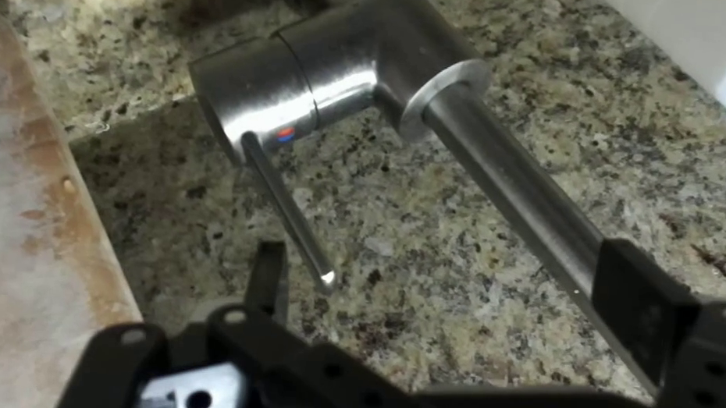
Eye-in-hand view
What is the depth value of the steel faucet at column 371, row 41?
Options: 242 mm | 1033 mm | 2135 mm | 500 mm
242 mm

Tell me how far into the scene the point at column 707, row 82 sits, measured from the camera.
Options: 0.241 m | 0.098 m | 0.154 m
0.241 m

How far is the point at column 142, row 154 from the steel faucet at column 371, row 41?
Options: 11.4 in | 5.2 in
5.2 in

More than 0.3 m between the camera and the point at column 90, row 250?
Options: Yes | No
No

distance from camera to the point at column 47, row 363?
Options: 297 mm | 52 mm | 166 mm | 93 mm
166 mm

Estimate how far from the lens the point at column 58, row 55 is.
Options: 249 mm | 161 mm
249 mm

